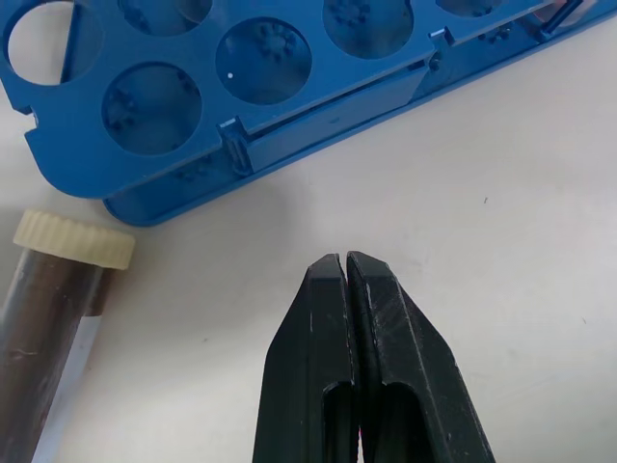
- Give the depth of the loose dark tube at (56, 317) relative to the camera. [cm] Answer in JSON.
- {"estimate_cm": 11.7}
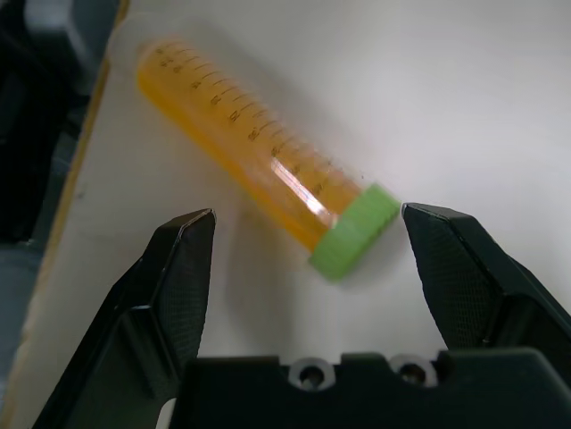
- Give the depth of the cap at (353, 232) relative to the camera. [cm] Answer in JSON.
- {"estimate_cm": 10.3}
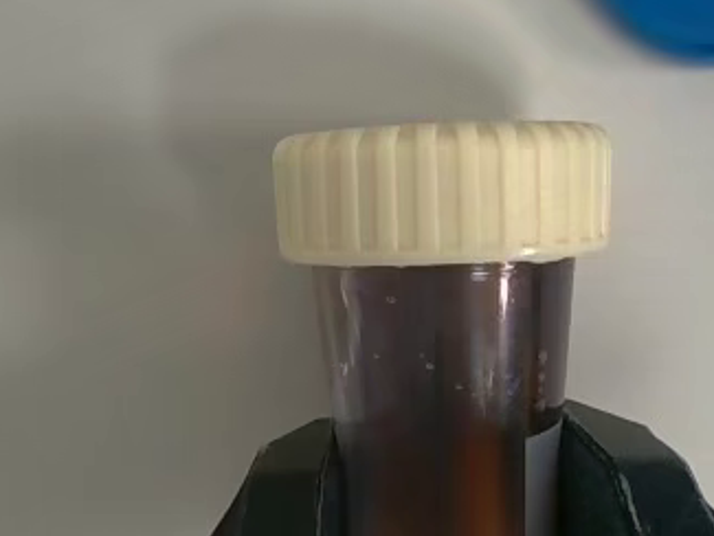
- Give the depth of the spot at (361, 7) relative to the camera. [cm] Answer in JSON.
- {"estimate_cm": 10.0}
